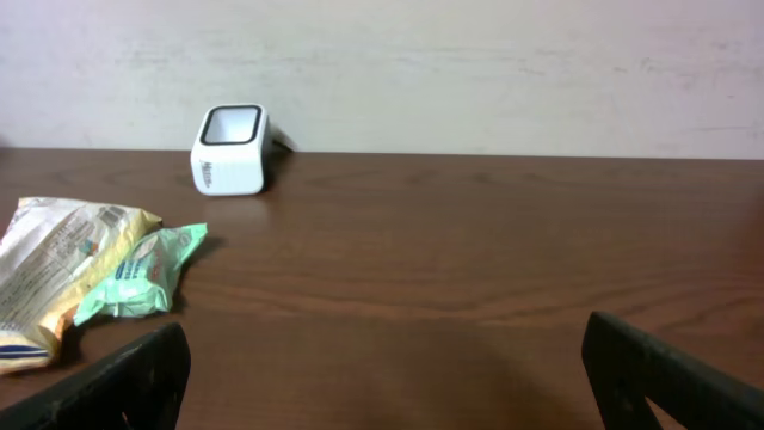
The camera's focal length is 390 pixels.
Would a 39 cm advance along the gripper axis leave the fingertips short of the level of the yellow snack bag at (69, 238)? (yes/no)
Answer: no
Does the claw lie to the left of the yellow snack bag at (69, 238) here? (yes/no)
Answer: no
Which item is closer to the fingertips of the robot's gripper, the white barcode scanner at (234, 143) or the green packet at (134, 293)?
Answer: green packet
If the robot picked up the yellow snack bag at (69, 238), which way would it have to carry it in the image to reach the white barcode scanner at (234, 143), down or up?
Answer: up
